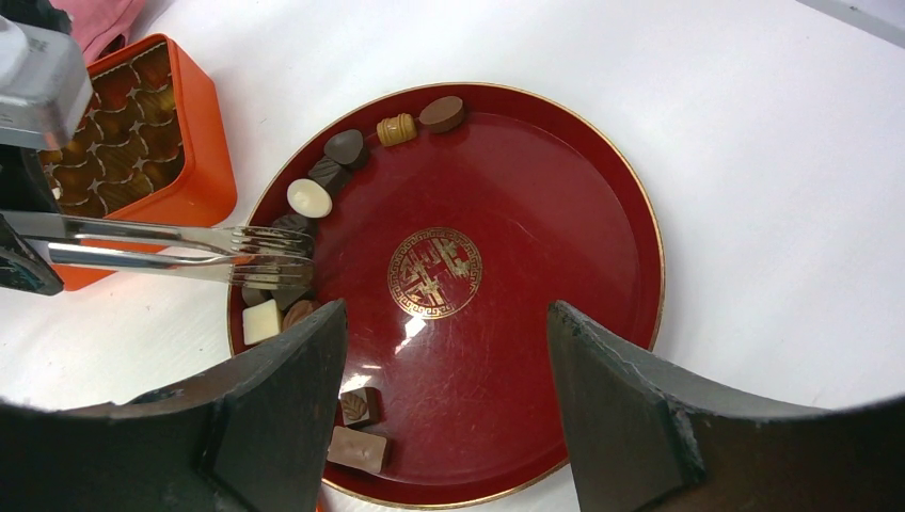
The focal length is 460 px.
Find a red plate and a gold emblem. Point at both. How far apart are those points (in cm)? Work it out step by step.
Red plate: pixel (488, 223), depth ≈ 33.7 cm
Gold emblem: pixel (434, 264), depth ≈ 33.4 cm
Gap in the image plane ≈ 4.9 cm
Depth gap = 33.7 - 33.4 = 0.3 cm
Distance = √(gap in the image plane² + depth gap²) = √(4.9² + 0.3²) = 4.9 cm
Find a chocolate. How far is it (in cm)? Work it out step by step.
Pixel: (344, 148)
Edge pixels: (330, 157), (365, 144)
Span in pixels = √((365 - 330)² + (157 - 144)²) = 37 px
Real span ≈ 3.0 cm
Distance from the camera = focal length × real span / span in pixels = 460 × 3.0 / 37 = 37.3 cm
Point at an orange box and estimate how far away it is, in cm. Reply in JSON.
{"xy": [142, 170], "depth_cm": 37.4}
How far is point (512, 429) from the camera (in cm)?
28.1
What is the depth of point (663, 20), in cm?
37.7
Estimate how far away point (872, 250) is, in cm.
28.1
